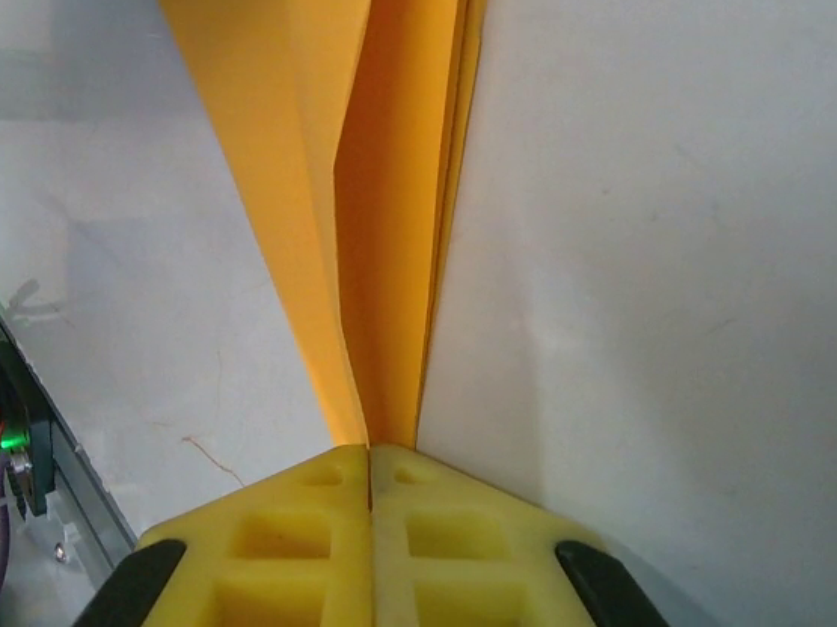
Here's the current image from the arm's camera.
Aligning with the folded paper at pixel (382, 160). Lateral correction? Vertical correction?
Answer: right 0.001 m and up 0.048 m
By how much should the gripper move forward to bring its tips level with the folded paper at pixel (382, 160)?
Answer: approx. 0.012 m
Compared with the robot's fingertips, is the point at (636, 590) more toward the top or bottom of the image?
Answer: bottom
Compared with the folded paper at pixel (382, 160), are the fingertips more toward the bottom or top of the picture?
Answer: bottom
